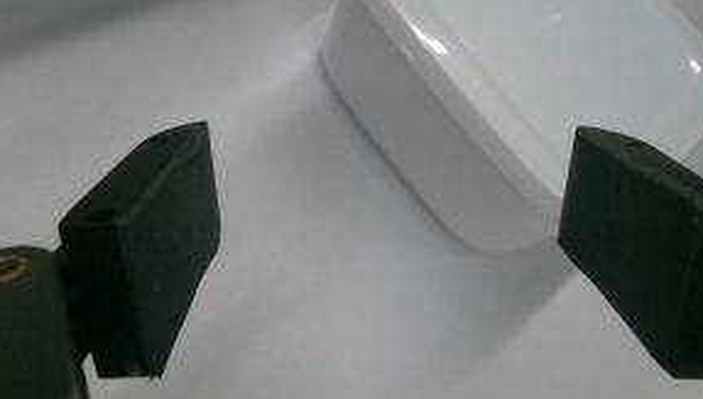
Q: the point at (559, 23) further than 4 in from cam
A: yes
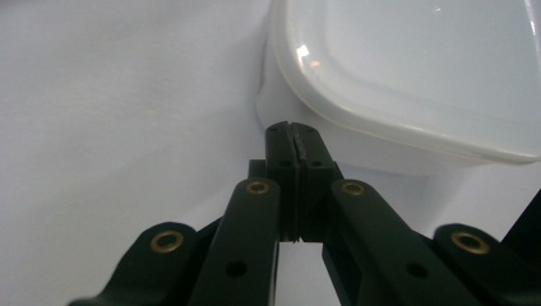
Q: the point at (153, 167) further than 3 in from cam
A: yes
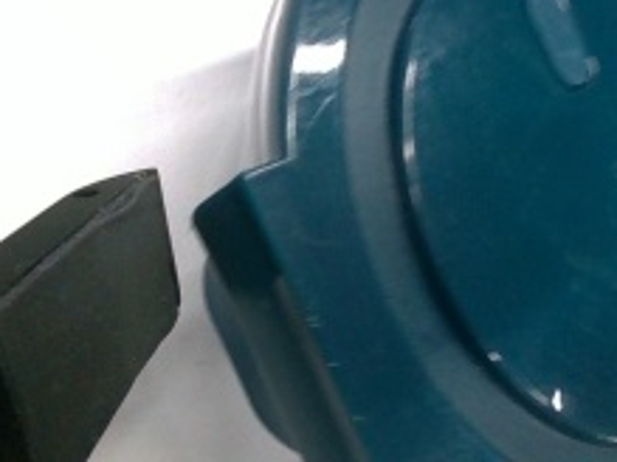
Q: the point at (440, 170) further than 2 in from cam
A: yes
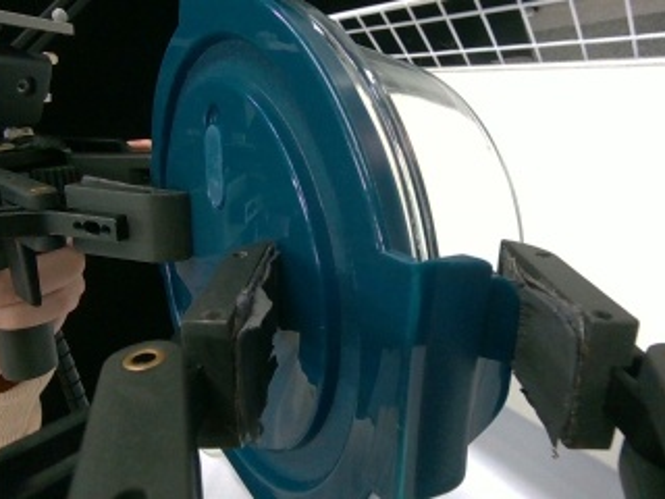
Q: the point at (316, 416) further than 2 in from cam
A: yes
